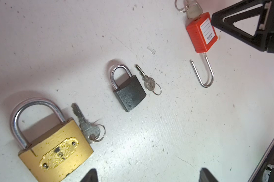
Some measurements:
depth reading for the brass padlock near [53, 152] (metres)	0.14
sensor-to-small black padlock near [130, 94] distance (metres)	0.19
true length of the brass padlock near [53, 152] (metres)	0.07
